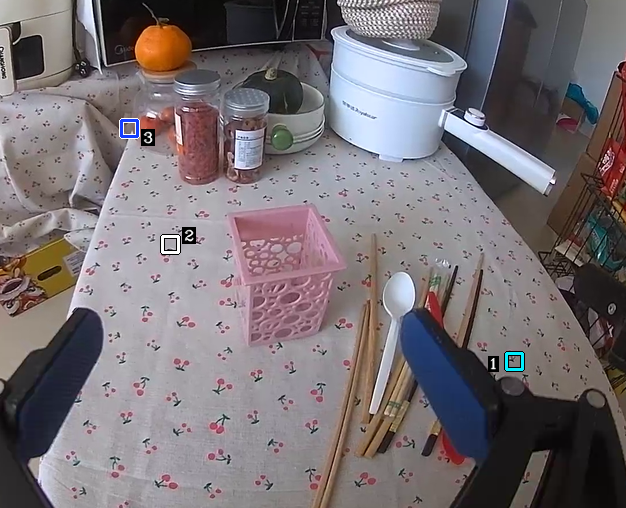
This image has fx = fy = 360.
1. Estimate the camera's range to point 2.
0.37 metres
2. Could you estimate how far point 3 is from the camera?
0.56 metres
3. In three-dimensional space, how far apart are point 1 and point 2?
0.41 metres
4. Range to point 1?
0.33 metres
